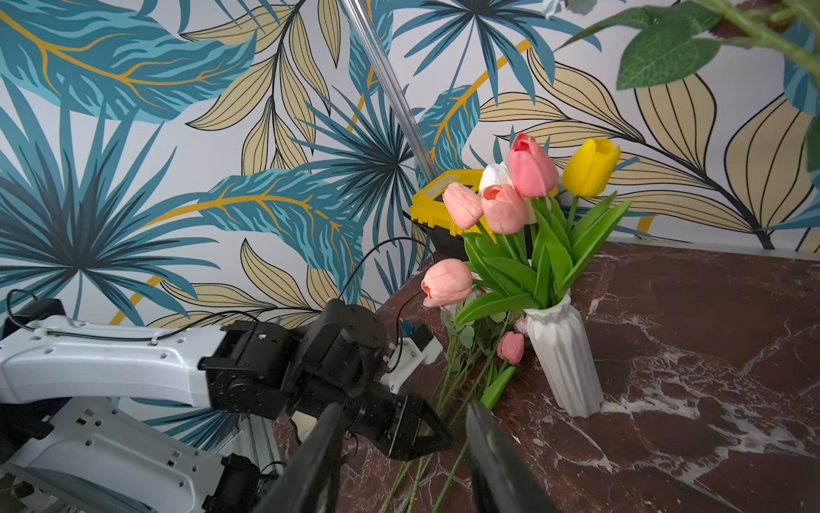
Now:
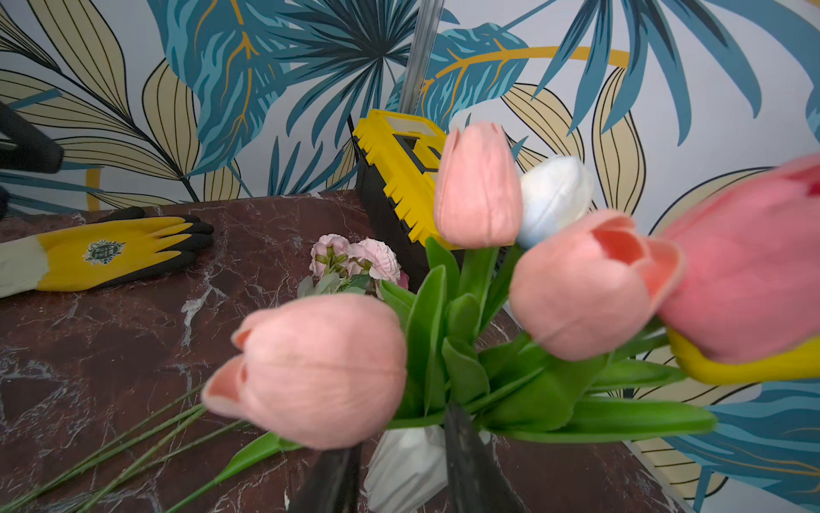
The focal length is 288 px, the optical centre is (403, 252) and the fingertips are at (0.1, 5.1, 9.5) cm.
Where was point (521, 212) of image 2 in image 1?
[477, 204]
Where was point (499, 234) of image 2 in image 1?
[475, 216]
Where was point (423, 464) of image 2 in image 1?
[552, 338]
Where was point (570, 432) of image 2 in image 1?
[577, 260]
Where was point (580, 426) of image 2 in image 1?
[574, 253]
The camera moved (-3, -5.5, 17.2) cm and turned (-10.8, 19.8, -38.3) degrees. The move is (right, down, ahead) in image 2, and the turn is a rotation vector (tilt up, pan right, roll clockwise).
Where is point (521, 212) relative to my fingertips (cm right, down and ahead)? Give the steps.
Match in image 1: (477, 204)
Lens distortion: small
With the camera's turn undone = (477, 204) rotated by (10.8, -19.8, 38.3) degrees = (415, 178)
Shift in x = 415 - 521 = -106 px
Pixels from centre = 415 - 403 = 12 px
Depth = (focal length * move right - pixels from centre * move ahead) / shift = (288 * (-3) - 12 * 17.2) / (-106) = (-864 - 206.4) / (-106) = -1070.4 / (-106) = 10.1 cm
Right of the camera = (x - centre x) * depth / focal length = (521 - 403) * 10.1 / 288 = 4.1 cm
Down from the camera = (y - centre y) * depth / focal length = (212 - 252) * 10.1 / 288 = -1.4 cm
Offset = (right, down, depth) - fingertips = (4.1, -1.4, 10.1) - (0.1, 5.1, 9.5) = (4.0, -6.5, 0.6) cm
Between the fingers? no
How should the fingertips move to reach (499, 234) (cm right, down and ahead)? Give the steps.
Match in image 1: (475, 216)
Lens distortion: small
With the camera's turn undone = (475, 216) rotated by (10.8, -19.8, 38.3) degrees = (406, 186)
Shift in x = 406 - 499 = -93 px
Pixels from centre = 406 - 403 = 3 px
Depth = (focal length * move right - pixels from centre * move ahead) / shift = (288 * (-3) - 3 * 17.2) / (-93) = (-864 - 51.6) / (-93) = -915.6 / (-93) = 9.8 cm
Right of the camera = (x - centre x) * depth / focal length = (499 - 403) * 9.8 / 288 = 3.3 cm
Down from the camera = (y - centre y) * depth / focal length = (234 - 252) * 9.8 / 288 = -0.6 cm
Offset = (right, down, depth) - fingertips = (3.3, -0.6, 9.8) - (0.1, 5.1, 9.5) = (3.2, -5.7, 0.3) cm
Between the fingers? no
